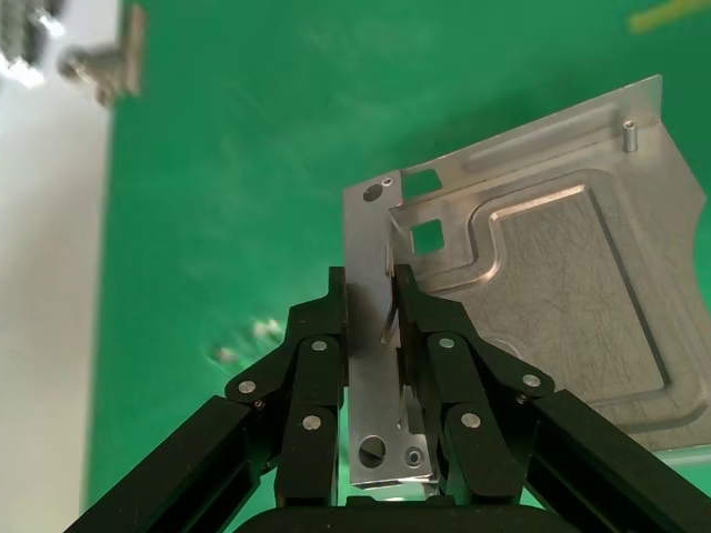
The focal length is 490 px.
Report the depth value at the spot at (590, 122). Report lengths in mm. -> Approximately 177 mm.
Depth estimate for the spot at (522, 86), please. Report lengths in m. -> Approximately 0.242 m.
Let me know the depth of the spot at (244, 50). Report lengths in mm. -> Approximately 313 mm.
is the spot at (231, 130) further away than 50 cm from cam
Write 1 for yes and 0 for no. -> 0
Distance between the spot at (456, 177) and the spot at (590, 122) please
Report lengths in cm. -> Approximately 5.1 cm.
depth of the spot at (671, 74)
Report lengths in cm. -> Approximately 21.9 cm.
